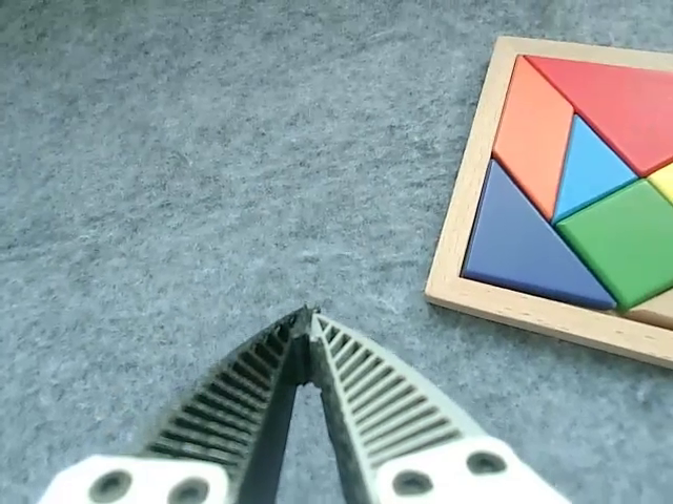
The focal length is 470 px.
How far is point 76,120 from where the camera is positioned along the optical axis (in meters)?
0.235

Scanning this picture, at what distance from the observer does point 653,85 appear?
0.578 feet

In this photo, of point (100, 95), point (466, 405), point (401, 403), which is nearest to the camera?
point (401, 403)

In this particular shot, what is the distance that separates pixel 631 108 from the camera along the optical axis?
174 mm

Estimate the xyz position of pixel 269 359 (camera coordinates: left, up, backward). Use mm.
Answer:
(15, -25, -110)

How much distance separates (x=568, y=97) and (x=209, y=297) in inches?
6.17

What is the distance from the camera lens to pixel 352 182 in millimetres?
194

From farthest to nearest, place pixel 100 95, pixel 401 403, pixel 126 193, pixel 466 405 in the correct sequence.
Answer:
pixel 100 95
pixel 126 193
pixel 466 405
pixel 401 403

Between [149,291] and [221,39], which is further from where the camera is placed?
[221,39]

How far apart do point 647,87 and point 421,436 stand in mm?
166

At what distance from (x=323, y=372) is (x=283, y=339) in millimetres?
16

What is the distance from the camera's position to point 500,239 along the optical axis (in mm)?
162

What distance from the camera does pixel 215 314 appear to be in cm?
18.1

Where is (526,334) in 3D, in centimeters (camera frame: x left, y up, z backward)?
(-6.3, -2.8, -15.9)

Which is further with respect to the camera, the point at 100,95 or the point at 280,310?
the point at 100,95

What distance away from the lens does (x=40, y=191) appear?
21.9cm

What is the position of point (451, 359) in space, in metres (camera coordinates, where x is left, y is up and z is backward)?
(-0.039, -0.036, -0.159)

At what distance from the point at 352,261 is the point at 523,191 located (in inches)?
2.60

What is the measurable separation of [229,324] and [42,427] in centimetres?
7.8

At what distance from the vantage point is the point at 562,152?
0.172 meters

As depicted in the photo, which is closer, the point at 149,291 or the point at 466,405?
the point at 466,405

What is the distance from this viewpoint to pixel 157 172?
0.212 metres

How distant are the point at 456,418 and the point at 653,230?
11.2 centimetres
